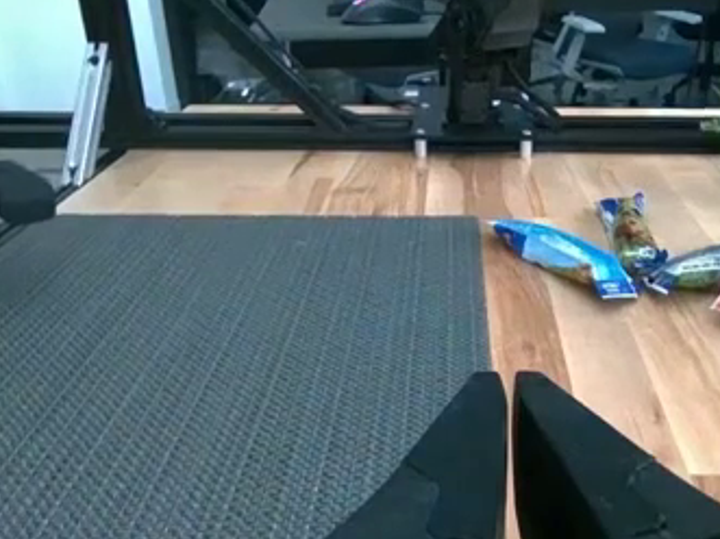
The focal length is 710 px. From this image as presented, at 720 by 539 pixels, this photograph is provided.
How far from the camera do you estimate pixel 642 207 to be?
0.532 m

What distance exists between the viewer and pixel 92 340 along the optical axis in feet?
1.392

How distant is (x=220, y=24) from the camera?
0.710 m

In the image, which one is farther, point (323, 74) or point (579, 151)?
point (323, 74)

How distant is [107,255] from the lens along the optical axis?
531mm

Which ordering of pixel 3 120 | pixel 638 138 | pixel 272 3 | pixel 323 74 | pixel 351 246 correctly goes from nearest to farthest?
pixel 351 246 < pixel 638 138 < pixel 3 120 < pixel 323 74 < pixel 272 3

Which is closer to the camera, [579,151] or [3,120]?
[579,151]

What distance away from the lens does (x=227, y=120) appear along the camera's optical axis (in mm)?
786

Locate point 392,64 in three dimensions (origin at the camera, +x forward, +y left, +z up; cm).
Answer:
(104.6, -5.0, 30.2)

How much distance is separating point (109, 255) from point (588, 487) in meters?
0.507

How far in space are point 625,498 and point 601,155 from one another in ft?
2.231

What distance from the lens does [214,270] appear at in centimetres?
50.1

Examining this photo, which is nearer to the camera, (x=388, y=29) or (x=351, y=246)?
(x=351, y=246)

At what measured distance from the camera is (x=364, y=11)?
111.5cm

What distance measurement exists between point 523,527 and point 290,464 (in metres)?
0.245

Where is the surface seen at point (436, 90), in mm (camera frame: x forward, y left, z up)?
(790, -87, 200)

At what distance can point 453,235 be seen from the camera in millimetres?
537

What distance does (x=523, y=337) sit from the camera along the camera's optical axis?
403 millimetres

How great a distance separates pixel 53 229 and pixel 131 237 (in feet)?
0.224

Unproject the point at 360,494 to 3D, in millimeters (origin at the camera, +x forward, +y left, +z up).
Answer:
(301, -1, -96)

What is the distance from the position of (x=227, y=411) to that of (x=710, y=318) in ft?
0.942

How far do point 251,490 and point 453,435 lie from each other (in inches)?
9.75

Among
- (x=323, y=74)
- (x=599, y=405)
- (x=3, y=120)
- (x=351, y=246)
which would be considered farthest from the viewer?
(x=323, y=74)
